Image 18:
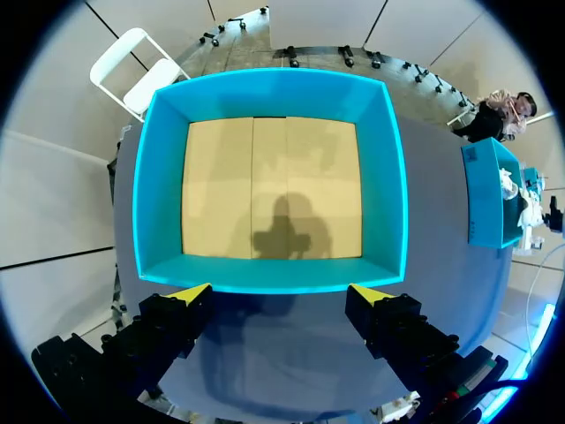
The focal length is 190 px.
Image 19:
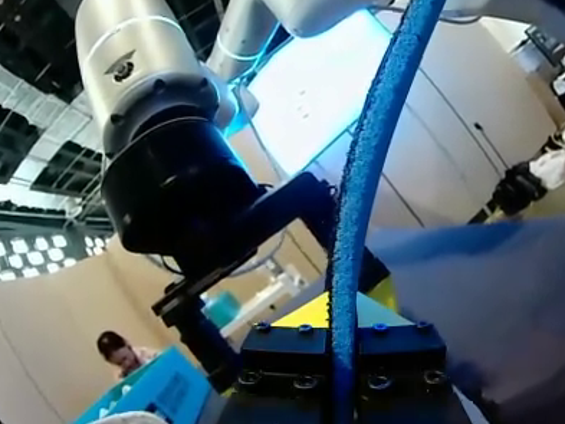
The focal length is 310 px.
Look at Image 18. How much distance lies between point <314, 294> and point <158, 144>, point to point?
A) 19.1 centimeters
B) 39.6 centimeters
B) 39.6 centimeters

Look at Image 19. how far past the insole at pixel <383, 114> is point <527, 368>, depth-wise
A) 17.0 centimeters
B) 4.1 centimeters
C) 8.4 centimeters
C) 8.4 centimeters

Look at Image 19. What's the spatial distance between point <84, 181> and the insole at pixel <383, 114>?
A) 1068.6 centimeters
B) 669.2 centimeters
B) 669.2 centimeters

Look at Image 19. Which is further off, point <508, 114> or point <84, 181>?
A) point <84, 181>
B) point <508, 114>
A) point <84, 181>

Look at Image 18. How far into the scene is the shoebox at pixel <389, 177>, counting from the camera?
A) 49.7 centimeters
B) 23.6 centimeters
B) 23.6 centimeters

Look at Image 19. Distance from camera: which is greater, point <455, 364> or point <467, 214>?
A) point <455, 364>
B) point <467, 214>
B) point <467, 214>

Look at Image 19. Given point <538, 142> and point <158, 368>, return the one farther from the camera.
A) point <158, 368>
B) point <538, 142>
B) point <538, 142>

